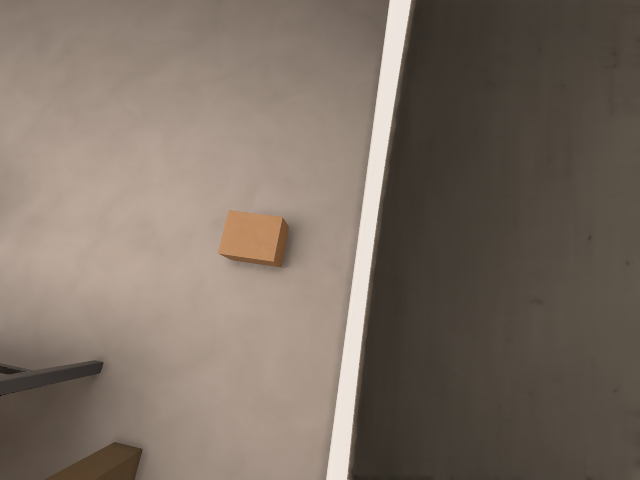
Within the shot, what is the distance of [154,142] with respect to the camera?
1.925 m

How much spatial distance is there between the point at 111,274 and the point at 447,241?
1984 mm

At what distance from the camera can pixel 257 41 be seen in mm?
2070

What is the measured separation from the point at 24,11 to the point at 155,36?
1258 millimetres

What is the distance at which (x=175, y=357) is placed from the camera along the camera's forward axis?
1.552 metres

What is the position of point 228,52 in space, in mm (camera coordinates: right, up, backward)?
(-653, 1337, -2068)

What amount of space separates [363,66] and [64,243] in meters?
2.212

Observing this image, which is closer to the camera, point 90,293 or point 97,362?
point 97,362

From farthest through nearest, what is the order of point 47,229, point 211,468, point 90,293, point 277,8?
point 277,8
point 47,229
point 90,293
point 211,468

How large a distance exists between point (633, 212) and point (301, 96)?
2.064m

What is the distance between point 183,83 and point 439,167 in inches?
89.06

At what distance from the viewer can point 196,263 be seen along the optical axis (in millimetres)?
1679

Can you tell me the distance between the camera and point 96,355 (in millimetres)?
1593

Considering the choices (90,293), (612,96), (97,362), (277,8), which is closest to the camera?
(612,96)

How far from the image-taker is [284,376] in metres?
1.479

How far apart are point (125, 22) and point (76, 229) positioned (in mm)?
1671

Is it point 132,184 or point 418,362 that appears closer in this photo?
point 418,362

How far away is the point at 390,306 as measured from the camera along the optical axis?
0.572 m

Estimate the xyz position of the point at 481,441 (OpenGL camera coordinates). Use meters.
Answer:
(0.088, -0.110, -0.159)

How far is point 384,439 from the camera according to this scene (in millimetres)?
448

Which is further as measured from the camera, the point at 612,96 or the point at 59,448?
the point at 59,448

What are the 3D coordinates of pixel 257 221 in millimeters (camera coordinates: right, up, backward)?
(-327, 97, -1518)

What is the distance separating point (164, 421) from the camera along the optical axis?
147.5cm
